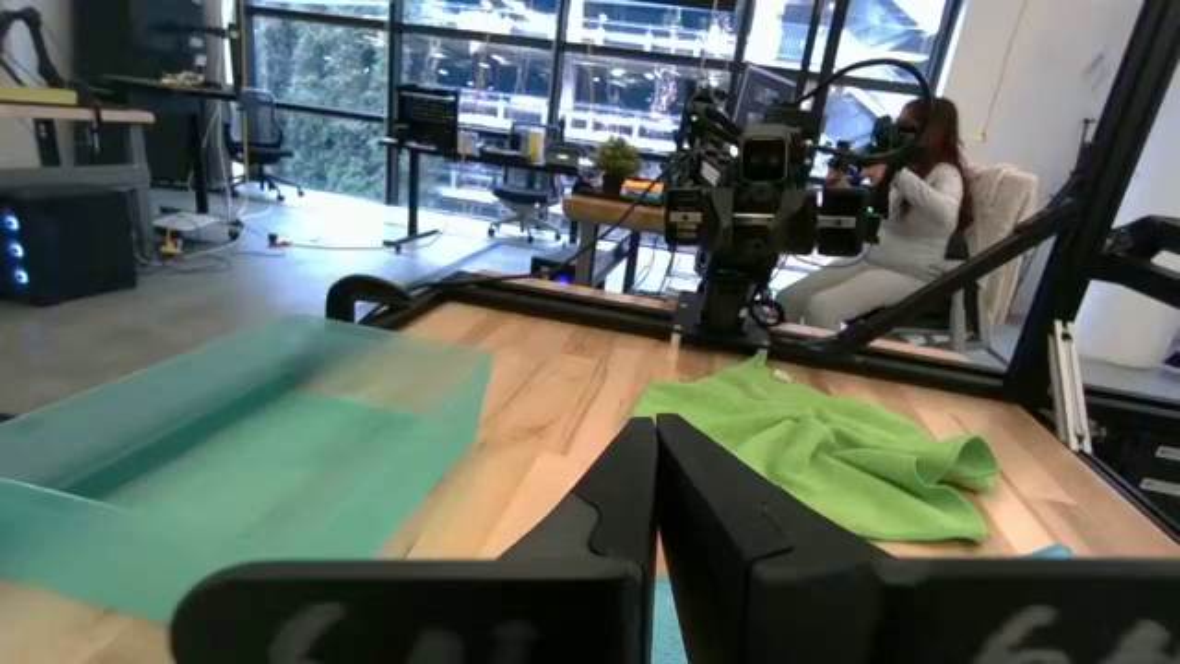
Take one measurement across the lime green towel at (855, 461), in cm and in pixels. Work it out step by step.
Physical size ≈ 26.9 cm
Edge pixels: (654, 385), (971, 506)
Size in pixels = √((971 - 654)² + (506 - 385)²) = 339 px
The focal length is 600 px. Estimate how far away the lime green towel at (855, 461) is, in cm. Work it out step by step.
Depth = focal length · physical size / size in pixels = 600 · 26.9 / 339 = 47.6 cm
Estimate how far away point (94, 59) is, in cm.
335.3
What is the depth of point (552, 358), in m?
0.620
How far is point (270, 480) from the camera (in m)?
0.366
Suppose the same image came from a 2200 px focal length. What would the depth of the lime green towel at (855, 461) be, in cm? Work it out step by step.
Depth = focal length · physical size / size in pixels = 2200 · 26.9 / 339 = 174.6 cm
